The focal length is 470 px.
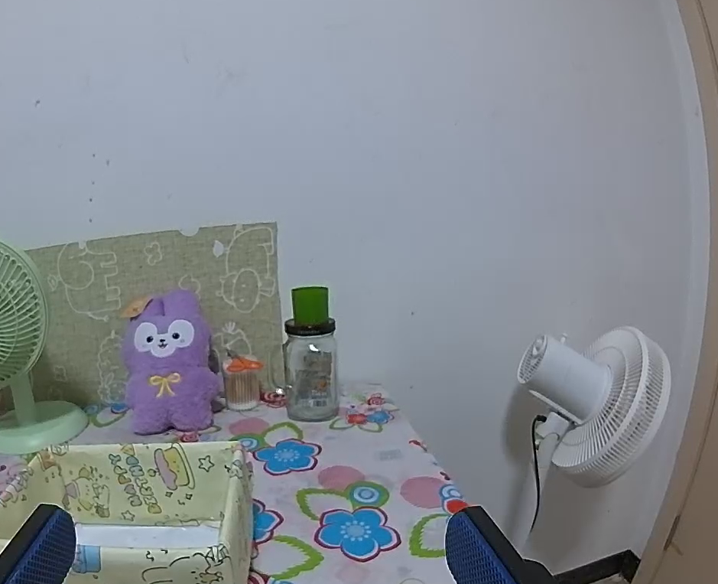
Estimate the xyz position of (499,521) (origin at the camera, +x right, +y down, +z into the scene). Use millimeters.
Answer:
(341, 494, 946)

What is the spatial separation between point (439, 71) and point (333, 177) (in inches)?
11.17

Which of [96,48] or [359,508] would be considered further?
[96,48]

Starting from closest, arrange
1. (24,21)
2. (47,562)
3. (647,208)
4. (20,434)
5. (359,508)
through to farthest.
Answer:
(47,562), (359,508), (20,434), (24,21), (647,208)

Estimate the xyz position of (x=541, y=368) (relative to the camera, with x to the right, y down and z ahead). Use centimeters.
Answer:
(29.8, 11.0, 71.3)

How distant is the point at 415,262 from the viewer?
808 millimetres

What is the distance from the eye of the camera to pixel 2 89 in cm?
58.4

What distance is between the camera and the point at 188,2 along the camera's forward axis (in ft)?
2.128

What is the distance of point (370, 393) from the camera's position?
0.759 meters

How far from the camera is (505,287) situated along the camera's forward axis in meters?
0.856

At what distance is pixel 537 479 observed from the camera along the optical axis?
747 millimetres

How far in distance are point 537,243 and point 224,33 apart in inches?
25.94

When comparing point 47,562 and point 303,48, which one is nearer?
point 47,562

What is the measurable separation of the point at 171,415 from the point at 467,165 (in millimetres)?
638

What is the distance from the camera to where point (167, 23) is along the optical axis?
2.119ft

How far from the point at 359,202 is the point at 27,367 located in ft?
1.842

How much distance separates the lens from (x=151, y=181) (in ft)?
2.239
